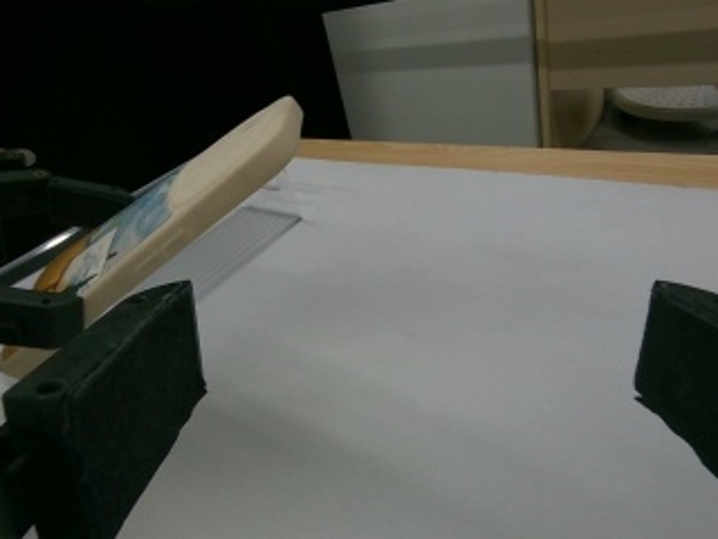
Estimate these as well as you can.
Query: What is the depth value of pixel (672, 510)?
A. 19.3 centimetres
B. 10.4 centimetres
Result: A
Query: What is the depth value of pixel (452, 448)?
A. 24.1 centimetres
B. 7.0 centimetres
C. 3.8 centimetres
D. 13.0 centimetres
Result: A
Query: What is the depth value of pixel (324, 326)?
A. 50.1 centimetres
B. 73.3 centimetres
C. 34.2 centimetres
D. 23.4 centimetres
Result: C
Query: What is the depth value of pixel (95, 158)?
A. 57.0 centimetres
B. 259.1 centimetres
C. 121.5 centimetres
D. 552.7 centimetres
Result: C
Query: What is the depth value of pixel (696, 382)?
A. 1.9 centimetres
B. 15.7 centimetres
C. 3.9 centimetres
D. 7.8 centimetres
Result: D
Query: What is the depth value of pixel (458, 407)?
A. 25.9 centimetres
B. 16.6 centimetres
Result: A
